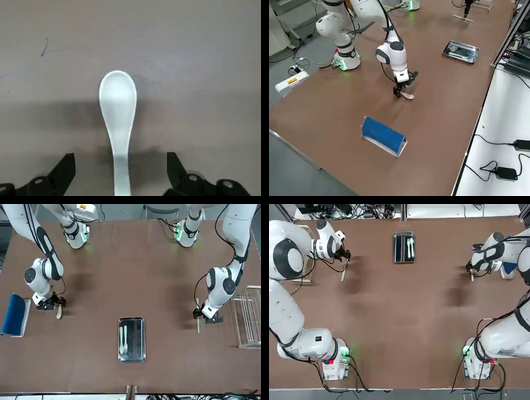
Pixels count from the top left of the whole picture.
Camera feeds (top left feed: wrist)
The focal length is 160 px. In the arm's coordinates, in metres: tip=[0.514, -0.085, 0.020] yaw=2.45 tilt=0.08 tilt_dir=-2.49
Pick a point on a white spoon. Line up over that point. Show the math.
White spoon: at (118, 102)
Where the gripper would land: (122, 152)
Gap right in the image ≈ -0.004 m
Gap up in the image ≈ 0.050 m
Image right, in the arm's axes = (cos(yaw), sin(yaw)) = (cos(2.45), sin(2.45)) = (-0.770, 0.638)
Image up, in the arm's axes = (-sin(yaw), cos(yaw)) = (-0.638, -0.770)
Move = gap right × image right + gap up × image up = -0.004 × (-0.770, 0.638) + 0.050 × (-0.638, -0.770) = (-0.029, -0.041) m
Target = tip + move = (0.514, -0.085) + (-0.029, -0.041) = (0.485, -0.126) m
Distance to move = √((-0.029)² + (-0.041)²) = 0.050 m
Already lined up (within 0.02 m)? 0.050 ≥ 0.02, so no
